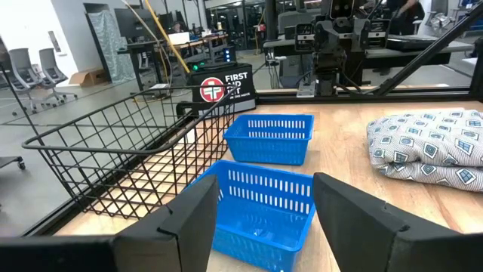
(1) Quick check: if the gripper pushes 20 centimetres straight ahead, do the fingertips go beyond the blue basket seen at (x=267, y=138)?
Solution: No
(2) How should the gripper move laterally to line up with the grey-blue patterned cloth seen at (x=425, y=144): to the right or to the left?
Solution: Right
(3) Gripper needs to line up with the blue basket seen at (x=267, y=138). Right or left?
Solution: Right
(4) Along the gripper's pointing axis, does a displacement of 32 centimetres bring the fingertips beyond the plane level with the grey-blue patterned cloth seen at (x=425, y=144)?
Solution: Yes
